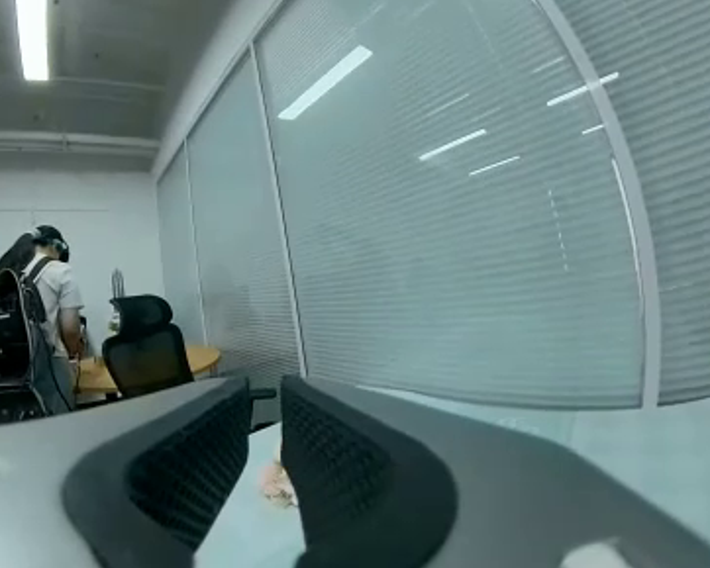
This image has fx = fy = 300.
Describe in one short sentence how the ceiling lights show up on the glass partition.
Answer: The ceiling lights show up as bright white streaks reflected in the glass.
Which is farther from the spot the photo was taken from, the surface at (365,183) or the surface at (146,34)?
Answer: the surface at (146,34)
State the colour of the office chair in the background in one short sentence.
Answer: The office chair is black.
From this vantage point, how far off is the spot at (275,488)? A rough figure will do.
Answer: approx. 0.49 metres
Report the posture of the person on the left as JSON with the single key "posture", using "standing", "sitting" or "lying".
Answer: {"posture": "standing"}
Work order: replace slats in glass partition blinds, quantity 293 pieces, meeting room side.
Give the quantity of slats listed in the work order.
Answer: 293 pieces
How much distance separates the camera from the surface at (142,279)? A rough figure will do.
Answer: approx. 2.62 metres
